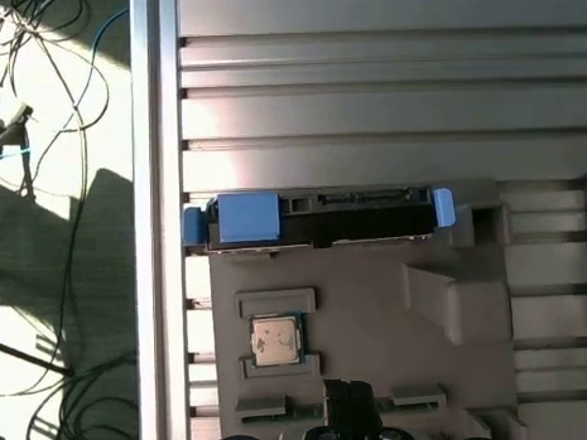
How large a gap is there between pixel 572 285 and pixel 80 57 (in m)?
1.211

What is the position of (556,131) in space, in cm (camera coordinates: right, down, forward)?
(20.2, -6.8, 37.4)

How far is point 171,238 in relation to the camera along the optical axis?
379 mm

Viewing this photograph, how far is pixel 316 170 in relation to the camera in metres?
0.377

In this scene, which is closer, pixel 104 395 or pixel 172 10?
pixel 172 10

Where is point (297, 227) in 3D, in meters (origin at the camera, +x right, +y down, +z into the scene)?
(0.002, 0.003, 0.220)

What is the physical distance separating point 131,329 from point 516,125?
1063mm

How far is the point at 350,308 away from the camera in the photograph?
0.367m

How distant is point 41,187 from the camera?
122.2cm

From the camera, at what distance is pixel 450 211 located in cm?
20.9

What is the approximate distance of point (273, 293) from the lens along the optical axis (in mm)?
358

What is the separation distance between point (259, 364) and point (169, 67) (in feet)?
0.758

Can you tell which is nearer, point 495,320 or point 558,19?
point 495,320

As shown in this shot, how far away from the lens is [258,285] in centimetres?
36.8

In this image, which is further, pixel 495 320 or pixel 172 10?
pixel 172 10

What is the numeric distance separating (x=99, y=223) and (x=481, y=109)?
3.437ft

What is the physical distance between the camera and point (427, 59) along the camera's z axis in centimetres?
37.7

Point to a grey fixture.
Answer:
[413, 305]
